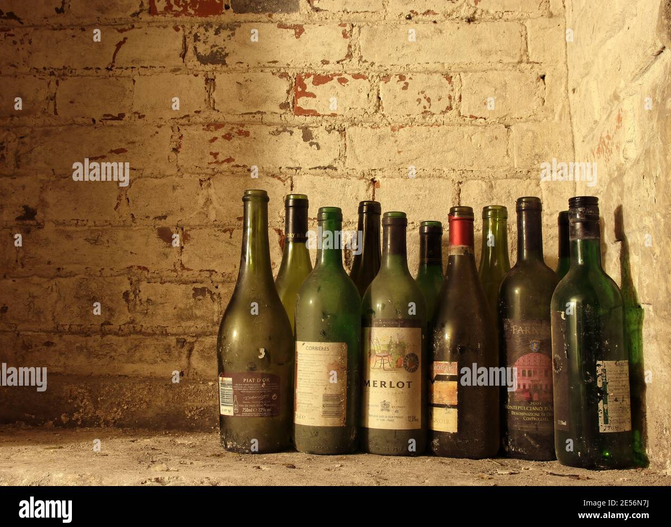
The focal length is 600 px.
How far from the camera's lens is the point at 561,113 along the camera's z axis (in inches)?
51.1

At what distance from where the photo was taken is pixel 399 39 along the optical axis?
1340 mm

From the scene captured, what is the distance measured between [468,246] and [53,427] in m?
0.95

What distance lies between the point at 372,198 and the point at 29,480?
824 millimetres

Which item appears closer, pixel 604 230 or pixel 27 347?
pixel 604 230

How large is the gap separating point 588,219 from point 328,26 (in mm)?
730

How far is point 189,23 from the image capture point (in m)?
1.36

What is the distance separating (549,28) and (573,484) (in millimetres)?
967

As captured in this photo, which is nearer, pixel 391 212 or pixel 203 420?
pixel 391 212

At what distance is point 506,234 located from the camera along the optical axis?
48.3 inches

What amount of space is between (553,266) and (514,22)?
1.80ft

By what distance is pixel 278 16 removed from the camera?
1.35 metres

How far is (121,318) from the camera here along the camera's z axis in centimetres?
131

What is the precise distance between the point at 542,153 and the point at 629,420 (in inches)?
24.0

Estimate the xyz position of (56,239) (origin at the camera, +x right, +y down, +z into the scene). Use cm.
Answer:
(-62, -5, 133)

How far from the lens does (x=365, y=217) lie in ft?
4.02

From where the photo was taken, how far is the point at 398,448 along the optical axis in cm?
101

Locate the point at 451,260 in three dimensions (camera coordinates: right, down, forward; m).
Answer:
(0.21, -0.01, 1.08)

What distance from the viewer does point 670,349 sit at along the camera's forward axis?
2.81 feet

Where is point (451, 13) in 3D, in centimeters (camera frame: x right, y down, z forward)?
(26, -56, 134)
